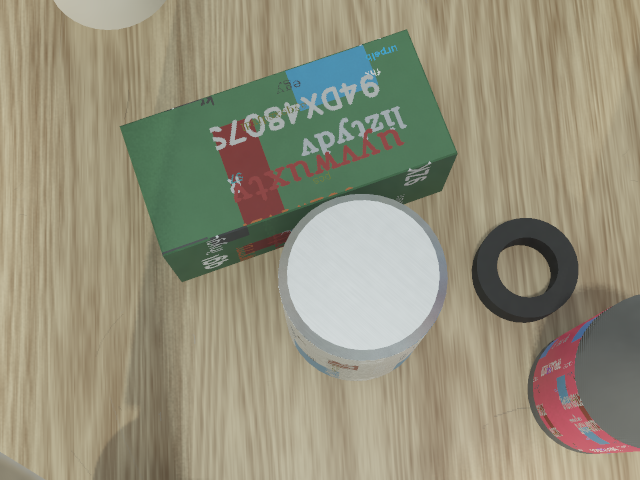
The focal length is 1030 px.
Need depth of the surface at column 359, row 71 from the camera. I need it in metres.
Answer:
0.508 m
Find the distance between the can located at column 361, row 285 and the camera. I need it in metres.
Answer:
0.443 m
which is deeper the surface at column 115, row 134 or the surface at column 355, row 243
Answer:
The surface at column 115, row 134
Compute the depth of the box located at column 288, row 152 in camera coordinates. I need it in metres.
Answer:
0.498 m
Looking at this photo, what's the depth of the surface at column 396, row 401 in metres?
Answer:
0.541 m
